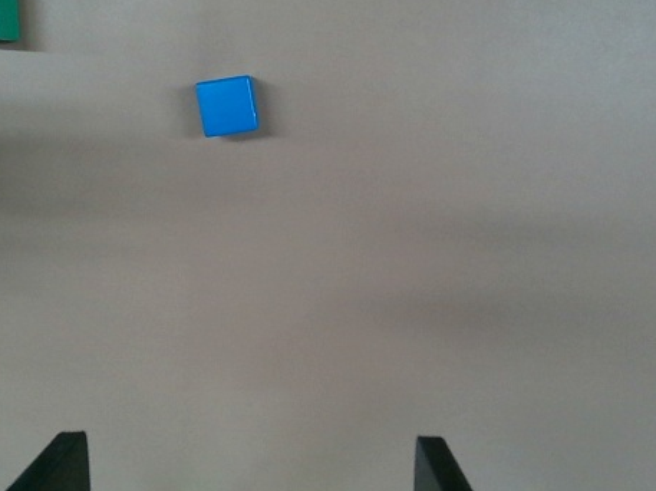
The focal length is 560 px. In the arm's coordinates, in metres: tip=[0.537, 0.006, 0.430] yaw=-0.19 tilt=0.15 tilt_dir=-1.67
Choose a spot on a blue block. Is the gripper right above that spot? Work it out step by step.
Blue block: pixel (228, 114)
Spot straight below the gripper: (273, 193)
Offset right in the picture: about -0.038 m
Offset up in the picture: about 0.082 m
Picture right, in the arm's axes = (cos(yaw), sin(yaw)) = (cos(-0.19), sin(-0.19)) = (0.982, -0.189)
Picture up, in the arm's axes = (-sin(yaw), cos(yaw)) = (0.189, 0.982)
Move = offset right * picture right + offset up * picture up = -0.038 * (0.982, -0.189) + 0.082 * (0.189, 0.982) = (-0.022, 0.088) m
Target = tip + move = (0.537, 0.006) + (-0.022, 0.088) = (0.515, 0.094) m
Length of the move = sqrt((-0.022)^2 + 0.088^2) = 0.091 m
Lined up (within 0.02 m)? 0.091 >= 0.02, so no
